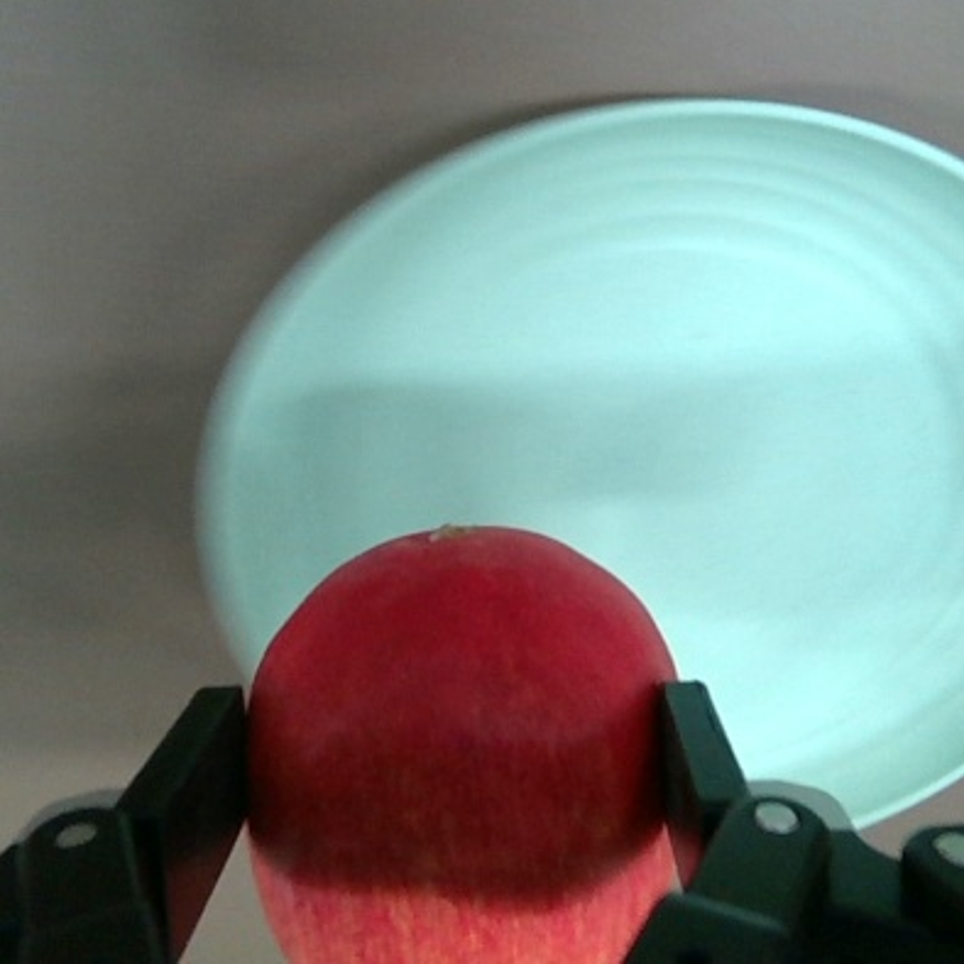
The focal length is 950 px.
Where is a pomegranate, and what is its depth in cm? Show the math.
Location: (453, 732)
Edges: (250, 745), (661, 745)
Apparent size = 661 - 250 = 411 px
Actual size ≈ 6.2 cm
Distance = focal length · actual size / apparent size = 950 · 6.2 / 411 = 14.3 cm
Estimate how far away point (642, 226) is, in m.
0.22
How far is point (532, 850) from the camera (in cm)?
12.7
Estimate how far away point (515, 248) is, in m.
0.22
